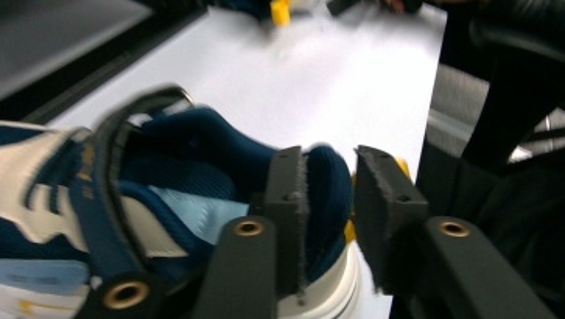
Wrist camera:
Quick sanity check: the surface at (539, 55) more than 9.5 in out from the camera? Yes.
Quick sanity check: the surface at (536, 45) more than 10 in out from the camera? Yes.
Quick sanity check: the surface at (427, 11) more than 10 in out from the camera? Yes.
Quick sanity check: the surface at (397, 178) more than 7 in out from the camera? No.
Quick sanity check: the surface at (305, 122) more than 20 in out from the camera? No.
Quick sanity check: the surface at (430, 243) more than 4 in out from the camera? No.
